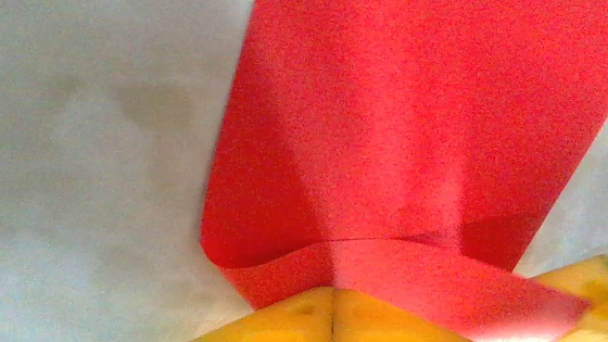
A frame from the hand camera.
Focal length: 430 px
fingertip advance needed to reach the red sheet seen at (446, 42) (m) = 0.011
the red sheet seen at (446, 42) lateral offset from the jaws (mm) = right: 21
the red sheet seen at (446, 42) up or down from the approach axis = up
